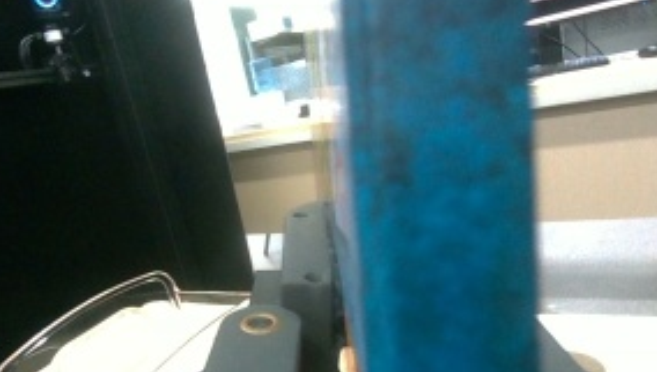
<question>Is the spot at pixel (107, 114) nearer to the point the photo was taken from than the spot at pixel (628, 368)?</question>
<answer>nope</answer>
<question>Is the spot at pixel (248, 199) nearer to the point the photo was taken from than the spot at pixel (264, 19)?</question>
<answer>yep</answer>
<question>Is the spot at pixel (241, 38) nearer to the point the photo was taken from than the spot at pixel (274, 116)?</question>
<answer>nope</answer>
<question>Need depth of the spot at pixel (1, 350) from the camera. I need it in m. No need to be exact. Just the number.</question>
<answer>1.2</answer>
<question>Estimate the true distance between the spot at pixel (1, 350) and the spot at pixel (264, 19). I need it in m. No need to be exact. Just the number.</question>
<answer>3.0</answer>
